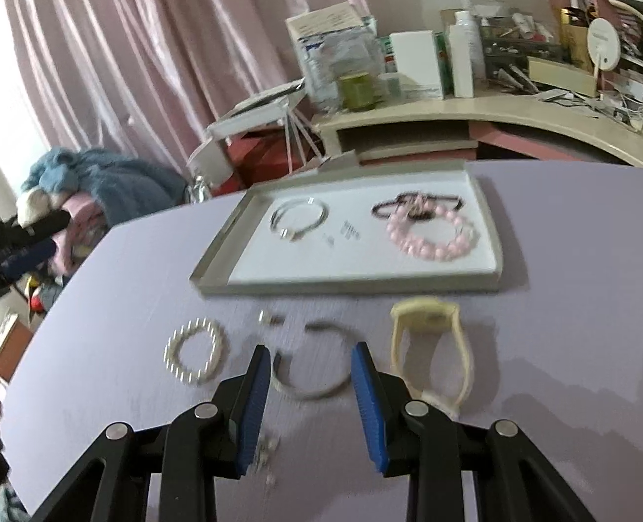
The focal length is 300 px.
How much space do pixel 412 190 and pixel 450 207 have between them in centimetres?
5.9

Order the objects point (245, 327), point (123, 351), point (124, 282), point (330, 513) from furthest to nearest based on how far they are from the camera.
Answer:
point (124, 282) → point (123, 351) → point (245, 327) → point (330, 513)

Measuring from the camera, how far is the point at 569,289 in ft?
0.632

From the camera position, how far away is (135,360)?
27.1 cm

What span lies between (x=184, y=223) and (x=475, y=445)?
1.665 ft

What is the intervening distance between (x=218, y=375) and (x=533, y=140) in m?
0.723

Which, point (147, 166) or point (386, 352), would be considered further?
point (147, 166)

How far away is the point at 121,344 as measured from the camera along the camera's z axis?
29.6 centimetres

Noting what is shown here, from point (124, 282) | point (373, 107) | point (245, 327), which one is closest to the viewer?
point (245, 327)

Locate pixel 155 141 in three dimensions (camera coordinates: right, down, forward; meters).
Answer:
(-0.686, -0.511, 1.064)

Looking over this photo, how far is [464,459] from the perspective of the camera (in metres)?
0.062

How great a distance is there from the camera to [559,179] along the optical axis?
0.973 feet

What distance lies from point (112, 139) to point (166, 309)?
1.241 metres

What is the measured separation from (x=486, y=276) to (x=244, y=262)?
0.249 m

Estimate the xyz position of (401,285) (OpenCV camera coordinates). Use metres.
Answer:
(0.063, 0.019, 0.232)

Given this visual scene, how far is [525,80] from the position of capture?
0.586 m

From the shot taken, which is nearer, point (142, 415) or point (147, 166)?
point (142, 415)

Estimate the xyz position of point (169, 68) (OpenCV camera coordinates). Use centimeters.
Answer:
(-52.4, -68.9, 81.3)

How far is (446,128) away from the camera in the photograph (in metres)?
0.690

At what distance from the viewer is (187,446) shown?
5.7cm

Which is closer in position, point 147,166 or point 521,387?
point 521,387

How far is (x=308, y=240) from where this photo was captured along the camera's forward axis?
0.334m

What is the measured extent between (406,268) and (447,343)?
83 mm
